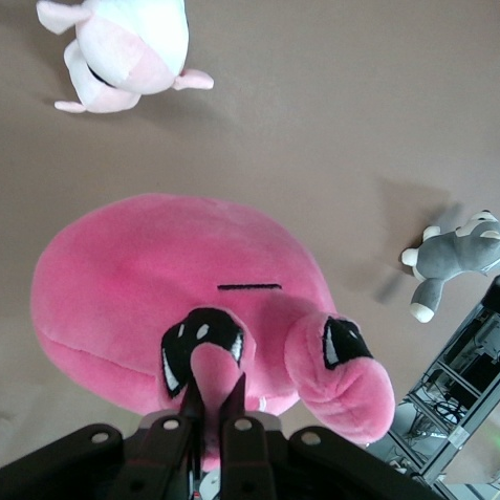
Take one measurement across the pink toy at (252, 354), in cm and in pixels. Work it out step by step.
Actual size ≈ 17.4 cm
Edge pixels: (67, 227), (376, 440)
Size in pixels = √((376 − 67)² + (440 − 227)²) = 375 px
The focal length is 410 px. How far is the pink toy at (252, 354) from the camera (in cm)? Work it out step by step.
Distance = focal length × actual size / size in pixels = 410 × 17.4 / 375 = 19.0 cm
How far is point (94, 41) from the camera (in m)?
0.360
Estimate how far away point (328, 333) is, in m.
0.170
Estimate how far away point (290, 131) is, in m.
0.651
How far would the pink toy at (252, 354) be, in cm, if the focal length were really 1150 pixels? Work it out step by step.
Distance = focal length × actual size / size in pixels = 1150 × 17.4 / 375 = 53.4 cm
